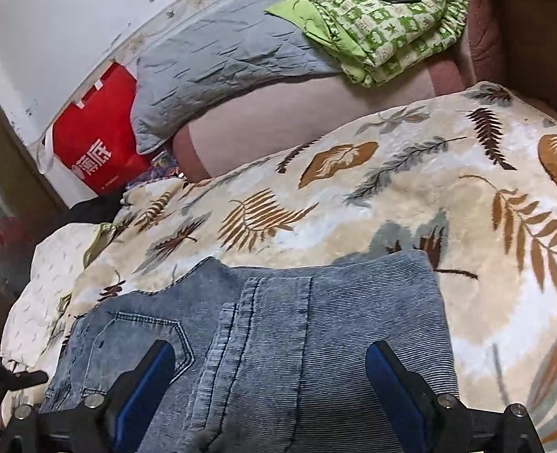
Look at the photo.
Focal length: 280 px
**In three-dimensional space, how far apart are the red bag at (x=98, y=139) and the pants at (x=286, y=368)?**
approx. 79.3 cm

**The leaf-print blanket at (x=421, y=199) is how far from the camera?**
approx. 27.3 cm

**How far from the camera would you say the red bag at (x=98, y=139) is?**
approx. 65.8 cm

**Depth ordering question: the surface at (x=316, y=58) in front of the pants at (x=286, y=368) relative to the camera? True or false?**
false

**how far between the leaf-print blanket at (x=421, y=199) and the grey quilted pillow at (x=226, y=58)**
approx. 55.8 cm

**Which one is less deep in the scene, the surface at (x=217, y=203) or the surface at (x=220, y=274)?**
the surface at (x=220, y=274)

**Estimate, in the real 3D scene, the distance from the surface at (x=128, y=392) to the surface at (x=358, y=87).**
approx. 66.4 cm

